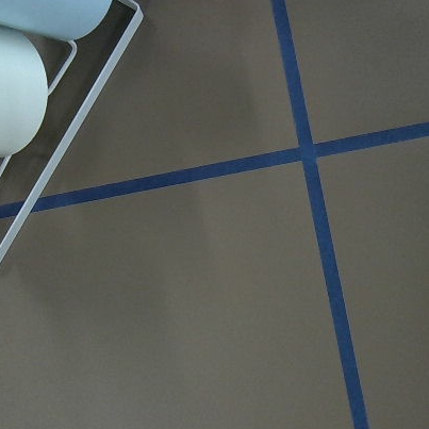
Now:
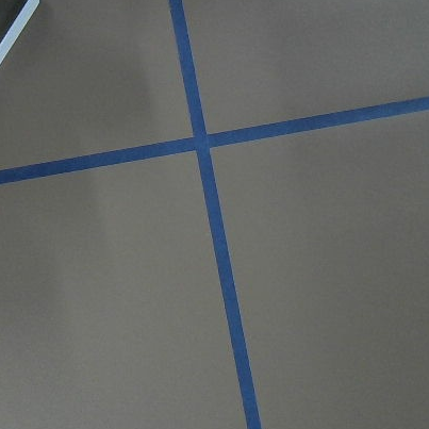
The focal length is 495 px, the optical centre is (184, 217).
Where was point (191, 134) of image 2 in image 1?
[296, 144]
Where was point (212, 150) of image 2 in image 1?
[319, 160]
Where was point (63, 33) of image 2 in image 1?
[166, 47]
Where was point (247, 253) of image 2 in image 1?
[357, 267]
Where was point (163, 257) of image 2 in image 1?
[268, 270]
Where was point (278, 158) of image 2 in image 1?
[390, 166]
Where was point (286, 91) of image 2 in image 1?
[399, 95]
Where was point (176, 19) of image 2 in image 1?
[280, 27]
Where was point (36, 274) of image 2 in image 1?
[143, 285]
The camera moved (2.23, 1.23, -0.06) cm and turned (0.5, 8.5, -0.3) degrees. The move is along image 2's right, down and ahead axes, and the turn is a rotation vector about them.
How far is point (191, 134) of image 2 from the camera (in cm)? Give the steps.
Same point in image 1: (296, 144)
Lens distortion: small
Corrected for the turn = (296, 144) rotated by (-0.5, -8.5, 0.3) degrees = (221, 150)
Parallax in x = 221 − 191 = 30 px
Pixels from centre = 221 − 184 = 37 px
Depth = (focal length × move right − pixels from centre × move ahead) / parallax = (495 × 2.23 − 37 × (-0.06)) / 30 = (1103.85 − (-2.22)) / 30 = 1106.07 / 30 = 36.9 cm
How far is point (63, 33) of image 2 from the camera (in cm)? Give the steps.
Same point in image 1: (166, 47)
Lens distortion: small
Corrected for the turn = (166, 47) rotated by (-0.5, -8.5, 0.3) degrees = (93, 49)
Parallax in x = 93 − 63 = 30 px
Pixels from centre = 93 − 184 = -91 px
Depth = (focal length × move right − pixels from centre × move ahead) / parallax = (495 × 2.23 − (-91) × (-0.06)) / 30 = (1103.85 − 5.46) / 30 = 1098.39 / 30 = 36.6 cm
